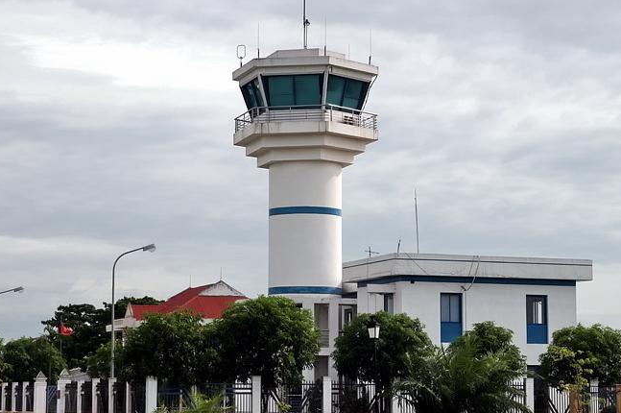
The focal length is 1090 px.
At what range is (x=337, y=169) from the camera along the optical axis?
57.7 m

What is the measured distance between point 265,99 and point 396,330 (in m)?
14.9

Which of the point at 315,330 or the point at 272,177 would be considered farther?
the point at 272,177

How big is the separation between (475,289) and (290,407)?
1552 centimetres

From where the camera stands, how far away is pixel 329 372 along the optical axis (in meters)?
56.7

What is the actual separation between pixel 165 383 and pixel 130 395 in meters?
1.52

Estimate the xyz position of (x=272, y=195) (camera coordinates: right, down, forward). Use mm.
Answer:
(-2020, -581, 57611)

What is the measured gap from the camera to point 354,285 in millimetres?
57607

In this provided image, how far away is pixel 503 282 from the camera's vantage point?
56831mm

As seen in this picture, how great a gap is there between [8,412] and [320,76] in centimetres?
2422

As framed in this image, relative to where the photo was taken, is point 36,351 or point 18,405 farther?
point 36,351

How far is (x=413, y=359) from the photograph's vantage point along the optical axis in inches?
1586

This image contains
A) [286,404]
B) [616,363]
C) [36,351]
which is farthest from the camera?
[36,351]

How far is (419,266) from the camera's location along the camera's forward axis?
5530 centimetres

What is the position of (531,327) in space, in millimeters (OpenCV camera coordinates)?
(11517, 6284, 57007)

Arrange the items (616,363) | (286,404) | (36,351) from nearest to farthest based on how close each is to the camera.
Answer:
1. (286,404)
2. (616,363)
3. (36,351)

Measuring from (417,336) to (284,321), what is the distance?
20.1 ft

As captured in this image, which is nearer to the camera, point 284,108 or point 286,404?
point 286,404

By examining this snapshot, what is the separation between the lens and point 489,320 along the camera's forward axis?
2212 inches

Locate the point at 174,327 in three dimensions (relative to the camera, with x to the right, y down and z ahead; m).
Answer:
(-5.72, 5.10, 46.01)

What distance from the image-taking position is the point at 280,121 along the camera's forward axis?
5598 centimetres

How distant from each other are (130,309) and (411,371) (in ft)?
131

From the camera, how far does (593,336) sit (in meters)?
50.8
